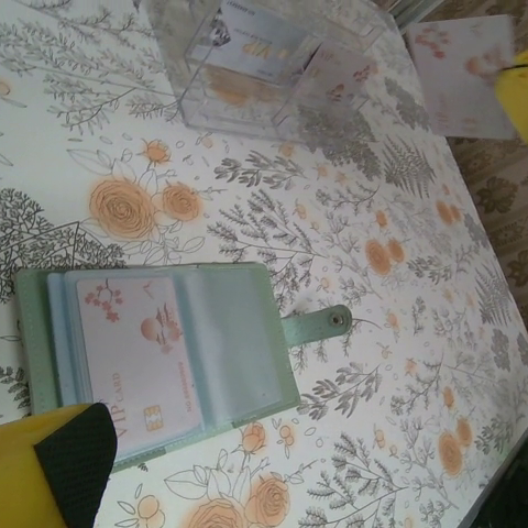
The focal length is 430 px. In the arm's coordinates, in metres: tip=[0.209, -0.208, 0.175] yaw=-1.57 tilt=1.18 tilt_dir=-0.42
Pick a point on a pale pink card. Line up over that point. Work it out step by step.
Pale pink card: at (139, 361)
Where the gripper would land: (72, 477)
Error right in the image: about 0.016 m
Error up in the image: about 0.057 m
Image right, in the arm's axes = (cos(yaw), sin(yaw)) = (cos(-1.57), sin(-1.57)) = (0.001, -1.000)
Image up, in the arm's axes = (-sin(yaw), cos(yaw)) = (1.000, 0.001)
Move = error right * image right + error up * image up = 0.016 * (0.001, -1.000) + 0.057 * (1.000, 0.001) = (0.057, -0.016) m
New position = tip + move = (0.209, -0.208) + (0.057, -0.016) = (0.266, -0.224) m
Length of the move = sqrt(0.057^2 + (-0.016)^2) = 0.059 m
Already lined up (within 0.02 m)? 0.059 >= 0.02, so no
